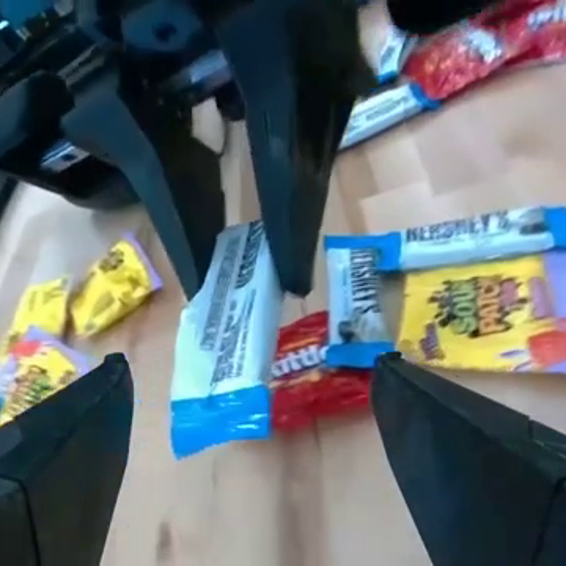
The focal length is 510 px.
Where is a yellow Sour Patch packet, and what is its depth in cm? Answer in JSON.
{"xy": [121, 280], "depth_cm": 38.3}
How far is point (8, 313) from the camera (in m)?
0.46
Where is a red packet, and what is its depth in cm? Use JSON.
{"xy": [318, 390], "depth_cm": 24.9}
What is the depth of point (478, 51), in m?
0.35
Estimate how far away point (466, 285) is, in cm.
25.1
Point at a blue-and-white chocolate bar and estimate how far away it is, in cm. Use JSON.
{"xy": [510, 233], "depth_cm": 25.5}
